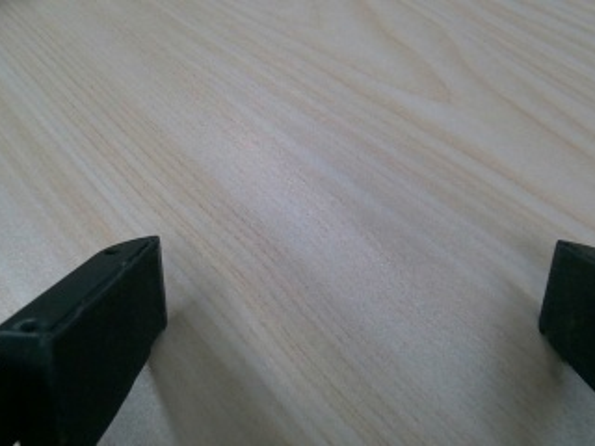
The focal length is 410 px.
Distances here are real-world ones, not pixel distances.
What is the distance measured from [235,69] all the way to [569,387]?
13.3cm

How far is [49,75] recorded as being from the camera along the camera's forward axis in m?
0.141

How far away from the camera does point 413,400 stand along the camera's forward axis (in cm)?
8.9

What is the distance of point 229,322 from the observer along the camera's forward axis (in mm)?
99

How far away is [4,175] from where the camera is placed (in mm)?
122

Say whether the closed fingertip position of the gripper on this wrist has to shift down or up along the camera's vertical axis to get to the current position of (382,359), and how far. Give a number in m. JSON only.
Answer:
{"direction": "down", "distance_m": 0.025}

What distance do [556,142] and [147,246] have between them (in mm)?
121

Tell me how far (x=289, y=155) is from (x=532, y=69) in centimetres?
9.1

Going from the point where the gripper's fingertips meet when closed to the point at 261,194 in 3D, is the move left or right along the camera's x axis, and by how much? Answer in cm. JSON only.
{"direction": "left", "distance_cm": 2.3}

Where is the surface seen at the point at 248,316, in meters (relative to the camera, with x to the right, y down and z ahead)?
(-0.012, 0.023, 0.100)

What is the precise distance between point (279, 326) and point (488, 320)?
0.051 metres

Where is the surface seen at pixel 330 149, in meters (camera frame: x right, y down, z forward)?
(0.010, -0.022, 0.122)

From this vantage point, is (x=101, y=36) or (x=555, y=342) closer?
(x=555, y=342)

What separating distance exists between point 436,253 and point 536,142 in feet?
0.171

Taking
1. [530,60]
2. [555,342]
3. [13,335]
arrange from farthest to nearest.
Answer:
[530,60]
[555,342]
[13,335]

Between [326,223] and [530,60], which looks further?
[530,60]

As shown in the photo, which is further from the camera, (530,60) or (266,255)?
(530,60)

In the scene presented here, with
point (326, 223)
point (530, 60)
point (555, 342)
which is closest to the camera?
point (555, 342)

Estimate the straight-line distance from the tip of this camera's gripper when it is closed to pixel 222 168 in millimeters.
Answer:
42

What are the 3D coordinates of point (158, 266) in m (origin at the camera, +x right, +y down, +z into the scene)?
(-0.027, 0.009, 0.081)

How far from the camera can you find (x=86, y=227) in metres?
0.113

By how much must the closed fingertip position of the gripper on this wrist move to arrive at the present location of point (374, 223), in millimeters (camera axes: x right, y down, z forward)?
(8, -6, -2)

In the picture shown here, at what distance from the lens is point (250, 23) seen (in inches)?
5.91

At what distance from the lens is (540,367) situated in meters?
0.092

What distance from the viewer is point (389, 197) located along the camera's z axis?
4.48 inches

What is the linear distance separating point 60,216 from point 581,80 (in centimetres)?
17.0

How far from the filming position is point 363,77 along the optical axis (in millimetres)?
136
